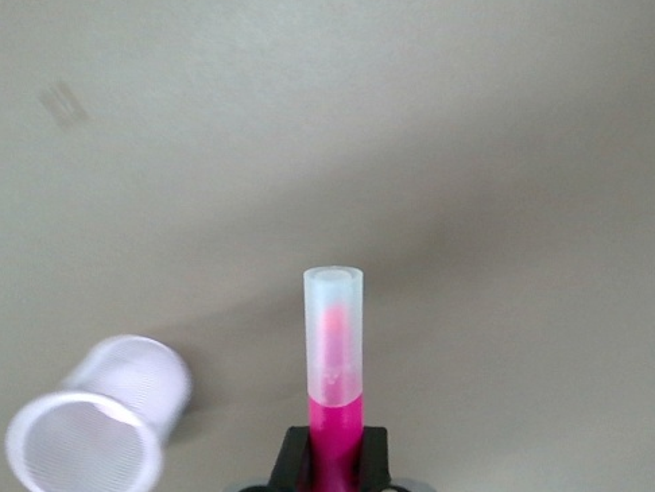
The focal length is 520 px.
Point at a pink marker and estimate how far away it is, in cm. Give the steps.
Position in the image: (332, 287)
Endpoints: (310, 422), (361, 422)
Span in the image = 361 - 310 = 51 px
Physical span ≈ 1.4 cm
Distance = focal length · physical span / span in the image = 520 · 1.4 / 51 = 14.3 cm
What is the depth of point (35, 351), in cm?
41.3
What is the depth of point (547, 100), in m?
0.385
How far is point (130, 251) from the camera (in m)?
0.396
